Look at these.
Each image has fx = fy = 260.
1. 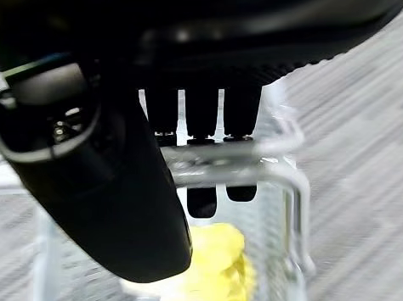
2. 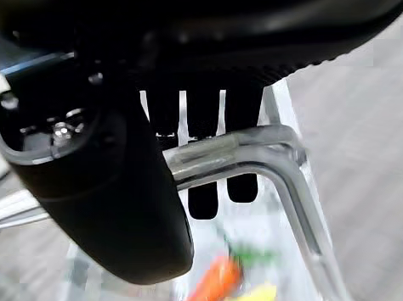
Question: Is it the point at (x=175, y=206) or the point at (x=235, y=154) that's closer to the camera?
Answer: point at (x=175, y=206)

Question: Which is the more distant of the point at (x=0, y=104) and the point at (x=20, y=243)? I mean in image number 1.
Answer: point at (x=20, y=243)

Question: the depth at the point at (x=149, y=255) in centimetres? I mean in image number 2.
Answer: 7.4

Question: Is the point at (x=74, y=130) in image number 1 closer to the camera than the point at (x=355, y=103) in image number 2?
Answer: yes

